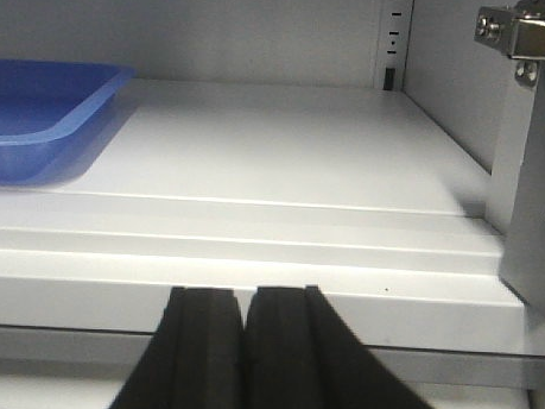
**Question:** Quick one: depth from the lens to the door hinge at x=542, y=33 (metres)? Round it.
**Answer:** 0.22 metres.

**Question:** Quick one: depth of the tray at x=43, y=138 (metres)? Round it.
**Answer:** 0.31 metres.

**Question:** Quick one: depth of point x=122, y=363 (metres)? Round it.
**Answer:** 0.27 metres.

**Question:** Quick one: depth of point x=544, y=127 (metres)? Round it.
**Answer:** 0.24 metres.

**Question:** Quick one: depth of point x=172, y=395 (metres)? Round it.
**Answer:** 0.08 metres.

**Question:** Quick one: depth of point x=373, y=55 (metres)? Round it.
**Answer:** 0.65 metres.

